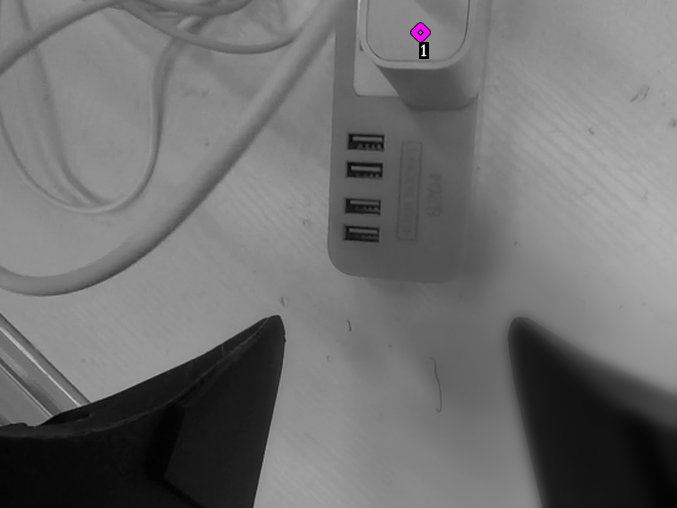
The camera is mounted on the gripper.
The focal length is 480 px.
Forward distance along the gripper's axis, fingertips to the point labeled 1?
3.1 centimetres
